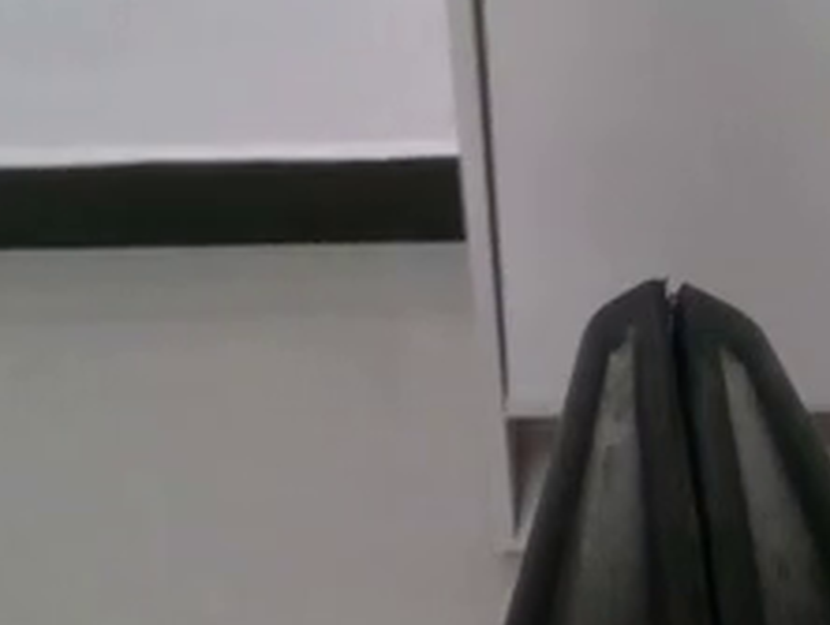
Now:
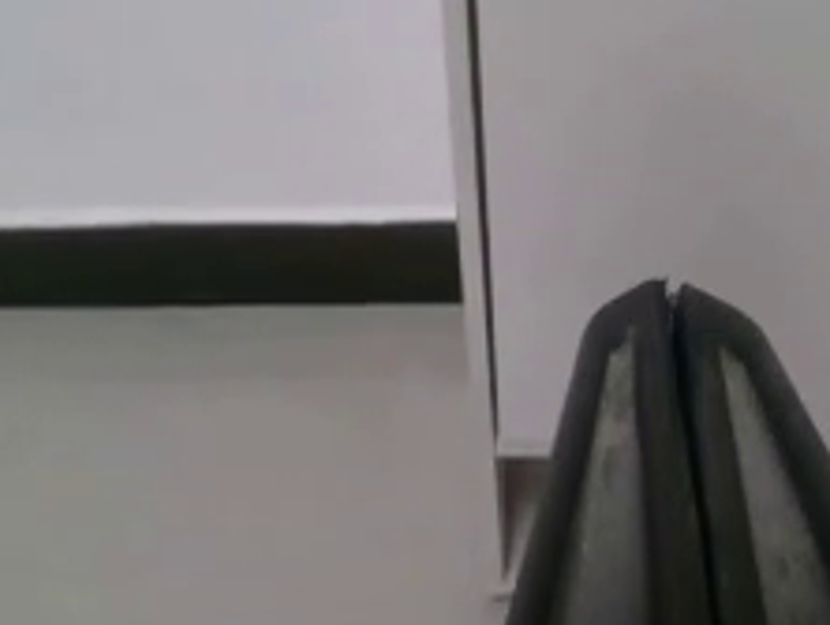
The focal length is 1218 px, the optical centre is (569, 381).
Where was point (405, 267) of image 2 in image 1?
[412, 205]
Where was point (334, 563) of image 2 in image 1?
[340, 519]
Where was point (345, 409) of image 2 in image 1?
[350, 357]
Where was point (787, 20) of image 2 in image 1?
out of view
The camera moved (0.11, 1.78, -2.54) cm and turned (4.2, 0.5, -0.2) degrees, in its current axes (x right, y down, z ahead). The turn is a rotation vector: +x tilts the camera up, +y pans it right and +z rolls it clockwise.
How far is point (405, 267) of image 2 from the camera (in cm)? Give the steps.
Match in image 1: (412, 205)
Lens distortion: small
Without the rotation = (412, 205) rotated by (-4.2, -0.5, 0.2) degrees = (403, 295)
Parallax in y = 295 − 267 = 28 px
Pixels from centre = 295 − 381 = -86 px
Depth = (focal length × move down − pixels from centre × move ahead) / parallax = (1218 × 1.78 − (-86) × (-2.54)) / 28 = (2168.04 − 218.44) / 28 = 1949.6 / 28 = 69.6 cm
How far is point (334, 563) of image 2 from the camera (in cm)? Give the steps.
Match in image 1: (340, 519)
Lens distortion: small
Without the rotation = (340, 519) rotated by (-4.2, -0.5, 0.2) degrees = (326, 610)
Parallax in y = 610 − 563 = 47 px
Pixels from centre = 610 − 381 = 229 px
Depth = (focal length × move down − pixels from centre × move ahead) / parallax = (1218 × 1.78 − 229 × (-2.54)) / 47 = (2168.04 − (-581.66)) / 47 = 2749.7 / 47 = 58.5 cm
